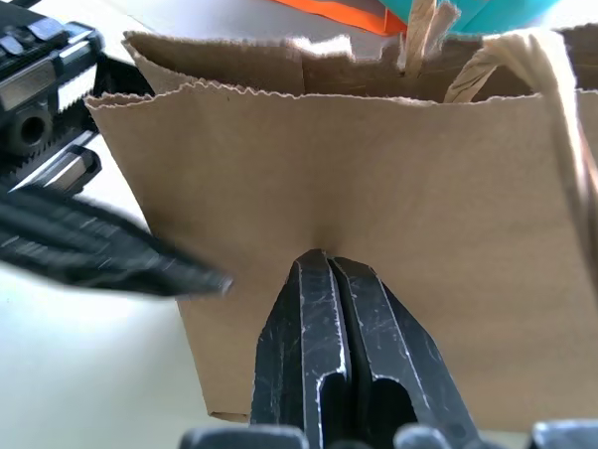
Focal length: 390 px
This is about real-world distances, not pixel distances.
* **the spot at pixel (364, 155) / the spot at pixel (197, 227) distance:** 0.047 metres
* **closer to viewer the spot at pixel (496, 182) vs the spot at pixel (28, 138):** the spot at pixel (496, 182)
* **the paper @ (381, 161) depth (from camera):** 0.080 metres
